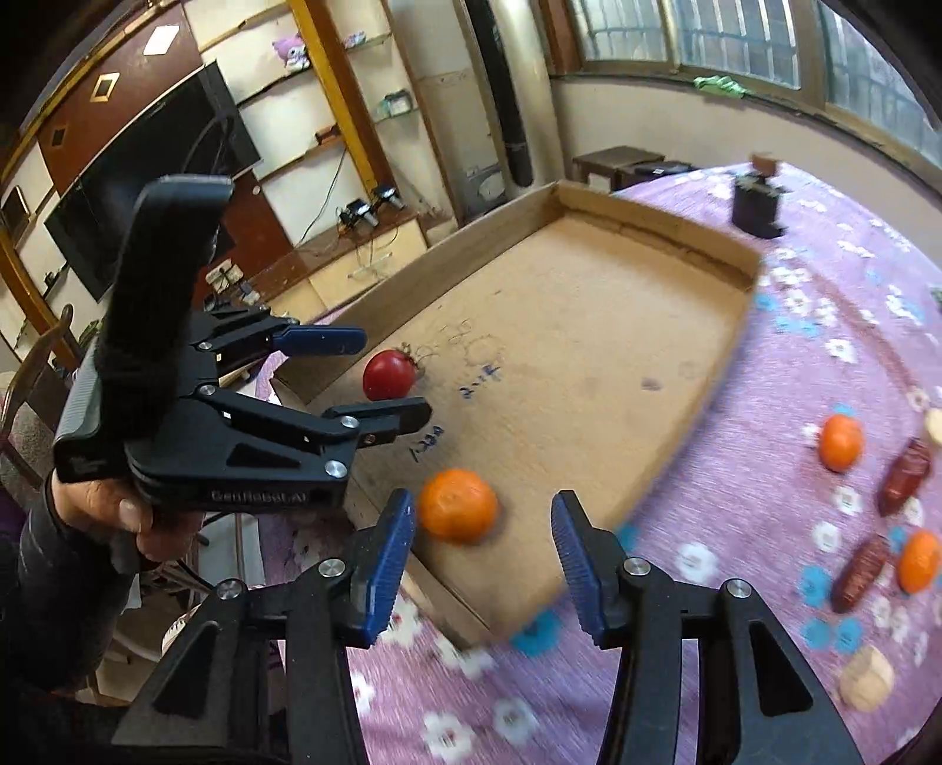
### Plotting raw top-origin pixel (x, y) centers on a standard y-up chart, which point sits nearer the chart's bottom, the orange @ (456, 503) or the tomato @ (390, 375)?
the tomato

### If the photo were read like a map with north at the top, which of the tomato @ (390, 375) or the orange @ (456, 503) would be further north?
the tomato

